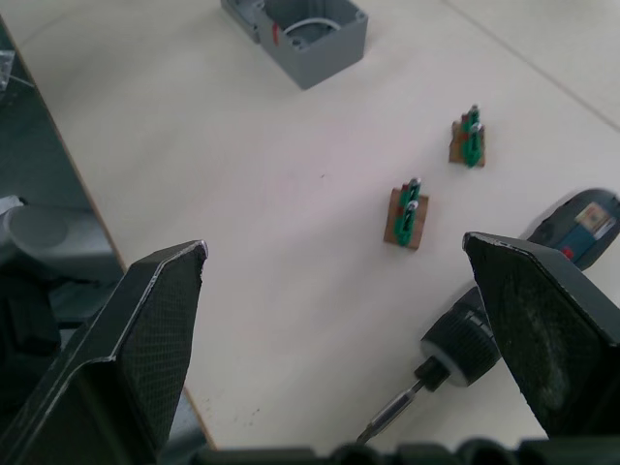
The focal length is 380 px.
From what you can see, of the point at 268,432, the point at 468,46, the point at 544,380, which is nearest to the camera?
the point at 544,380

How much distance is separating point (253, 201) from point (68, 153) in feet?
0.544

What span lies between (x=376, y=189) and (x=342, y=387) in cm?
13.7

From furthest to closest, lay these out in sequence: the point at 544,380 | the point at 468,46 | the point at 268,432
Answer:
the point at 468,46, the point at 268,432, the point at 544,380

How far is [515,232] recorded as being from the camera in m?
0.257

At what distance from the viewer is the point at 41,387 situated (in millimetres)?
55

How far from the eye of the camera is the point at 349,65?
1.088ft

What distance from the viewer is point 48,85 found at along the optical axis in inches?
13.47

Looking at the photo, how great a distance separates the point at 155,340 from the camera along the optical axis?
7.0 cm

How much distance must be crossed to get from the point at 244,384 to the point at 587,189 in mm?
260

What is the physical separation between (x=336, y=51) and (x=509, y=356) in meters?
0.294

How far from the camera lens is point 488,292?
0.306 ft

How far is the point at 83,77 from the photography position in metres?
0.345

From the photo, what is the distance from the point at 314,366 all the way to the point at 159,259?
0.563ft

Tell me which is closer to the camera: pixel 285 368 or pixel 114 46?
pixel 285 368

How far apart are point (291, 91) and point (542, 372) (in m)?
0.301

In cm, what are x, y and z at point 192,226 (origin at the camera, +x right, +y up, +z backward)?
(-8.6, 0.3, -27.7)

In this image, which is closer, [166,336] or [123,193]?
[166,336]

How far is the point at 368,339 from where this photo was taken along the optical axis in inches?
9.26

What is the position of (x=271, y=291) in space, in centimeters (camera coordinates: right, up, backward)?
(-2.6, -4.0, -25.2)

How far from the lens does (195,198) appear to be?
0.941 feet

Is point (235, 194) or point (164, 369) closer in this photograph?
point (164, 369)

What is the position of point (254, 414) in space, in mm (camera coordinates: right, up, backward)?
(-33, -108, -223)
